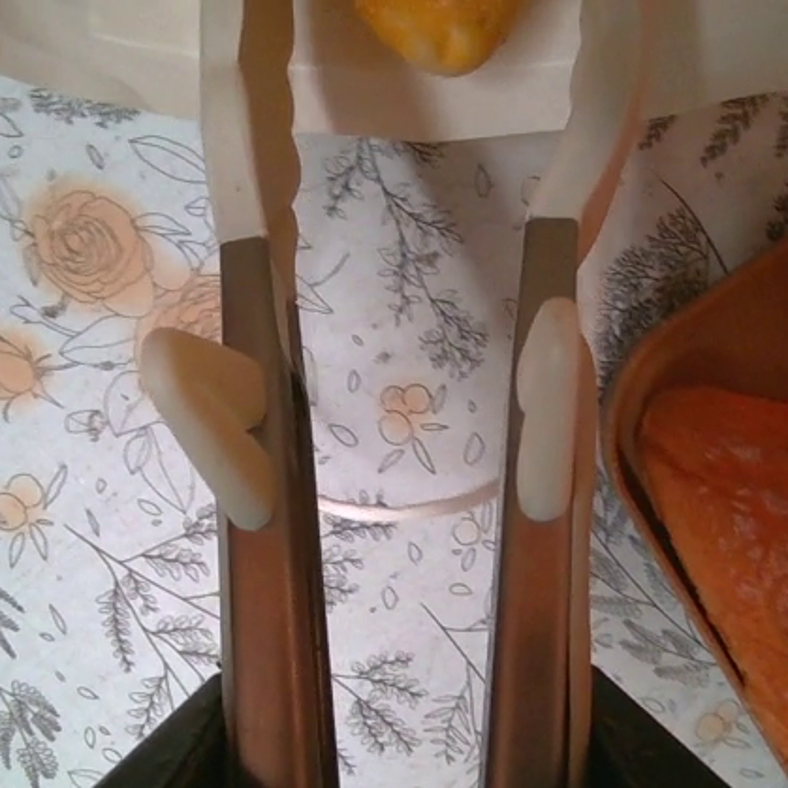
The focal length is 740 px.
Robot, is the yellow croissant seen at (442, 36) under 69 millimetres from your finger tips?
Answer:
No.
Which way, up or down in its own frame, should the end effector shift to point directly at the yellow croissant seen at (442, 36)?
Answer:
Up.
